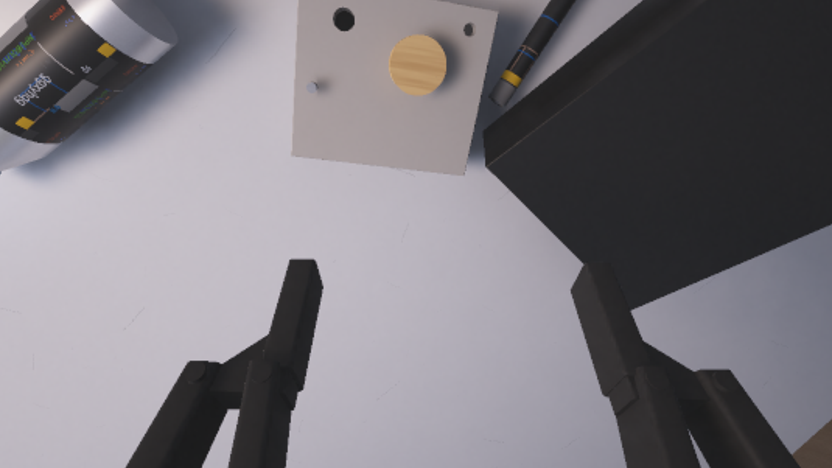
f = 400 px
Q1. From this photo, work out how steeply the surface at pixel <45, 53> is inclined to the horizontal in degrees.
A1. Around 1°.

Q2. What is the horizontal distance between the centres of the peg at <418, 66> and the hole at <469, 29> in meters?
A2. Around 0.032 m.

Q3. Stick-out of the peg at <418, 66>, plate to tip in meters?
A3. Around 0.009 m.

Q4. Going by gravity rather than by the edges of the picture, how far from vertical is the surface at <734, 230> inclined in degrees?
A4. Around 71°.

